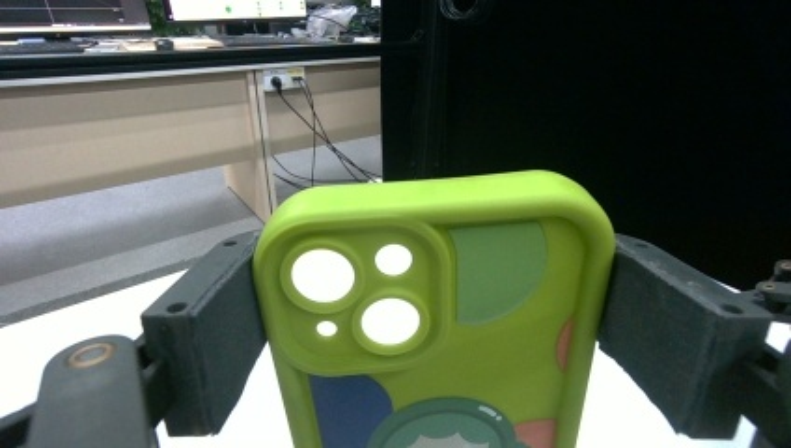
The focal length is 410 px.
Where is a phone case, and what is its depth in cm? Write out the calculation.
Pixel: (431, 279)
Edge pixels: (262, 309), (599, 309)
Apparent size = 599 - 262 = 337 px
Physical size: about 7.4 cm
Depth = focal length * physical size / apparent size = 410 * 7.4 / 337 = 9.0 cm
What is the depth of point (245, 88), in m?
1.53
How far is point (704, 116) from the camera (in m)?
0.85
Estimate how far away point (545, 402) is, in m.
0.10
